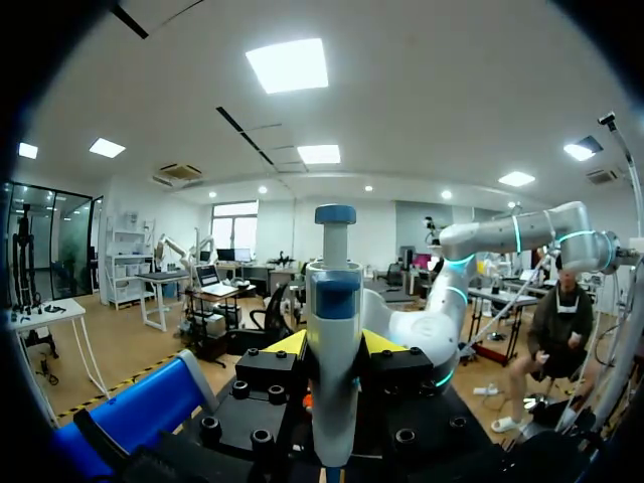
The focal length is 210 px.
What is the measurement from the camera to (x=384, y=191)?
182.93 inches

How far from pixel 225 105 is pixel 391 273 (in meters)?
4.525

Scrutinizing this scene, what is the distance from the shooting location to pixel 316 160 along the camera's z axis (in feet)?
10.356

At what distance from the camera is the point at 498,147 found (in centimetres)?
200.8

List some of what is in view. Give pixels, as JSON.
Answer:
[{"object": "pipette", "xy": [332, 302]}]

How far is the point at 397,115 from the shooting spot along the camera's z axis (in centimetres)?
190.0

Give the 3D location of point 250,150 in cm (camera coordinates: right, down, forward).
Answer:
(-122.7, -150.3, 275.0)

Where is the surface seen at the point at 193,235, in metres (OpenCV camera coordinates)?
(-3.935, -0.444, 5.124)

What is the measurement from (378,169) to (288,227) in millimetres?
2862

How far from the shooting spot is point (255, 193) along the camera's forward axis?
191.99 inches

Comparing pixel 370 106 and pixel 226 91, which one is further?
pixel 370 106

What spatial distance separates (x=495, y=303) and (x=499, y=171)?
7.441ft

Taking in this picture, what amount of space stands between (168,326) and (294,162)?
10.852ft

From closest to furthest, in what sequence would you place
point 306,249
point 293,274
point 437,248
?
point 437,248, point 293,274, point 306,249

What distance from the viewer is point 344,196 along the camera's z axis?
5.333 metres

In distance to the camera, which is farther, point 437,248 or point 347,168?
point 347,168

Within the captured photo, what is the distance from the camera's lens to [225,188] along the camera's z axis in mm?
4282

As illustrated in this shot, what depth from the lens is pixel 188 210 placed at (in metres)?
4.868
